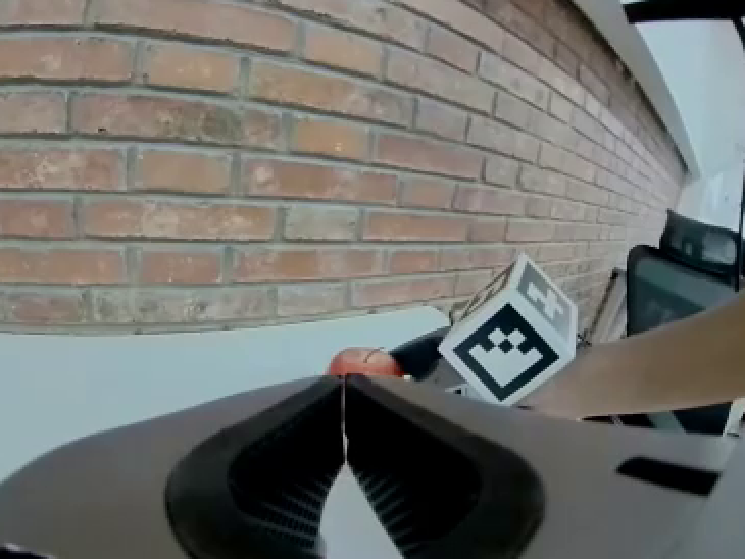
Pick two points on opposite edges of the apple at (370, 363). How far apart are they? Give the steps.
Actual size ≈ 6.7 cm
Edges: (331, 363), (399, 363)
Size in the image = 399 − 331 = 68 px
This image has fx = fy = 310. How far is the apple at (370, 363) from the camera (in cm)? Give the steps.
Depth = focal length × actual size / size in the image = 310 × 6.7 / 68 = 30.5 cm
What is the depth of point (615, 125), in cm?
76.2
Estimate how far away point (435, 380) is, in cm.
22.0
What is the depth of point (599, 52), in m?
0.617
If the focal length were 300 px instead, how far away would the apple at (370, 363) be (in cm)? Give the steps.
Depth = focal length × actual size / size in the image = 300 × 6.7 / 68 = 29.6 cm
